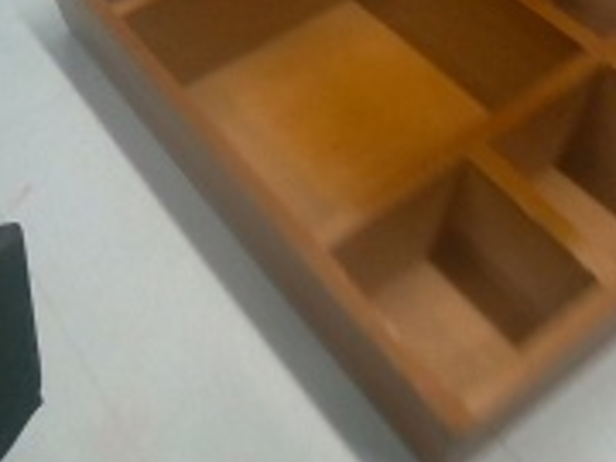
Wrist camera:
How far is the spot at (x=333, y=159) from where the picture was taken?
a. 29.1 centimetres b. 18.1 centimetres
a.
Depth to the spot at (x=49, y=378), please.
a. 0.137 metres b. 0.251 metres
b.
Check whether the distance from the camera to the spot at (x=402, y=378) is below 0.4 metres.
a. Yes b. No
a.
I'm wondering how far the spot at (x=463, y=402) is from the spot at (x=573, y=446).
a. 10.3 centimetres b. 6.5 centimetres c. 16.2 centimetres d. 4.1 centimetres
b.
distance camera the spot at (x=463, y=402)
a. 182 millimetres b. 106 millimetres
a.
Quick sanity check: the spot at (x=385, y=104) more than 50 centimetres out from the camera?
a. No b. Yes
a.
